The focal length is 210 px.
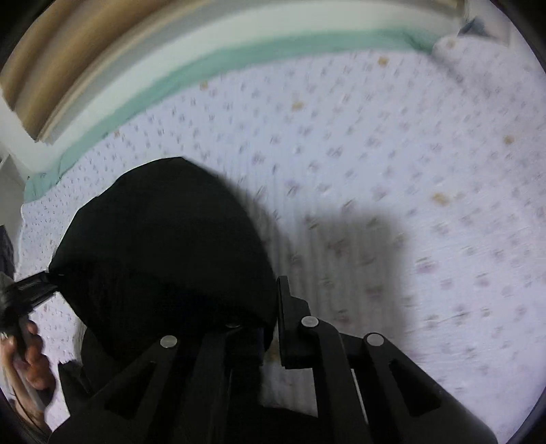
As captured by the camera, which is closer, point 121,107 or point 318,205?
point 318,205

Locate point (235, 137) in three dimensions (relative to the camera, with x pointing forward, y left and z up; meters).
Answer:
(0.245, 0.045, 0.113)

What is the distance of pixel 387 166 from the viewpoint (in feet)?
0.576

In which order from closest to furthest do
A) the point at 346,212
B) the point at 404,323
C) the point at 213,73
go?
the point at 404,323 < the point at 346,212 < the point at 213,73

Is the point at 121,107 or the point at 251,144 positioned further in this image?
the point at 121,107

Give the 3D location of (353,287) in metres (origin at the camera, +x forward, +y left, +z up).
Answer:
(0.151, -0.064, -0.047)

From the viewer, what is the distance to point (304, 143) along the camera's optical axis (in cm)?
21.2

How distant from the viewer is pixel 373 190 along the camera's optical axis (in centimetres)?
17.3

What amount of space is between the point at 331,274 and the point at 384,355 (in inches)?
4.02

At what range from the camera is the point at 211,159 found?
243 mm

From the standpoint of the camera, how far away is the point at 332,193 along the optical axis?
184mm

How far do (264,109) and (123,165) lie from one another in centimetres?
26.9

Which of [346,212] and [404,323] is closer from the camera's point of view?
[404,323]

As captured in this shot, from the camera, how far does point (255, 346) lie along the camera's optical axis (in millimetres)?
77

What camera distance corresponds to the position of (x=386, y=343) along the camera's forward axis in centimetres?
6.5

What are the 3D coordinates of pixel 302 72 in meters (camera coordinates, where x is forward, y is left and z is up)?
(0.258, -0.048, 0.238)

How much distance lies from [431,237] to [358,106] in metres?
0.173

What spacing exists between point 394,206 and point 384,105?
0.141 m

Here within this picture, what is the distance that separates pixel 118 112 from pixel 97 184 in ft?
0.747

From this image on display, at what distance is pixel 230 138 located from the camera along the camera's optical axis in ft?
0.807

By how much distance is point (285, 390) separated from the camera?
0.434ft

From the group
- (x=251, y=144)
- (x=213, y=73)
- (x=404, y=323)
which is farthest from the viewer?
(x=213, y=73)

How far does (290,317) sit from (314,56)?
38.2 cm
